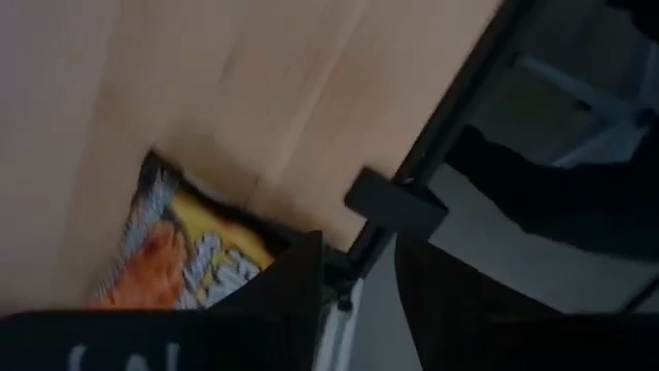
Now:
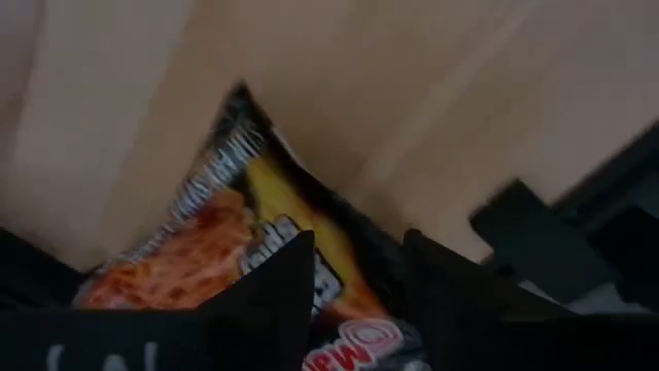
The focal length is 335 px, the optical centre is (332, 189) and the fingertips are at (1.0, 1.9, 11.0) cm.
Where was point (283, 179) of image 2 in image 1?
[199, 205]
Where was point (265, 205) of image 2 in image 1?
[191, 228]
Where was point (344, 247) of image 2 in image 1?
[258, 242]
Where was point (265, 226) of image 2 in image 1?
[195, 243]
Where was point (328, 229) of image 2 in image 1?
[241, 232]
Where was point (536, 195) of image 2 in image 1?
[381, 175]
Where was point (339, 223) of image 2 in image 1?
[248, 226]
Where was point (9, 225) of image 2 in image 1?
out of view
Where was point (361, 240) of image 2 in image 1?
[269, 233]
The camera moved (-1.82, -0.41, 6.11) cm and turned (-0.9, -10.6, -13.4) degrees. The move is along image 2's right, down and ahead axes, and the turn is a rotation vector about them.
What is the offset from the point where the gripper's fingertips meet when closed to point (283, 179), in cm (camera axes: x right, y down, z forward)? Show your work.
Same point in image 1: (199, 205)
Lens distortion: small, but the shift is too small to rely on once the turn is undone
Depth by eye ≈ 12.2 cm
Right of the camera = (x − centre x) × depth ÷ focal length = (283 − 332) × 12.2 ÷ 335 = -1.8 cm
Down from the camera = (y − centre y) × depth ÷ focal length = (179 − 189) × 12.2 ÷ 335 = -0.4 cm
From the fingertips = (right, down, depth) − fingertips = (-1.8, -0.4, 12.2) − (1.0, 1.9, 11.0) = (-2.8, -2.3, 1.2) cm
Between the fingers? no
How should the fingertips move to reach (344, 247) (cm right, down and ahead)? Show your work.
Same point in image 1: (258, 242)
Lens distortion: small
Corrected for the turn = (258, 242) rotated by (0.9, 10.6, 13.4) degrees = (311, 224)
Disparity in x = 311 − 344 = -33 px
Pixels from centre = 311 − 332 = -21 px
Depth = (focal length × move right − pixels from centre × move ahead) ÷ disparity = (335 × (-1.82) − (-21) × 6.11) ÷ (-33) = (-609.7 − (-128.31)) ÷ (-33) = -481.39 ÷ (-33) = 14.6 cm
Right of the camera = (x − centre x) × depth ÷ focal length = (344 − 332) × 14.6 ÷ 335 = 0.5 cm
Down from the camera = (y − centre y) × depth ÷ focal length = (247 − 189) × 14.6 ÷ 335 = 2.5 cm
From the fingertips = (right, down, depth) − fingertips = (0.5, 2.5, 14.6) − (1.0, 1.9, 11.0) = (-0.5, 0.6, 3.6) cm
Between the fingers? no
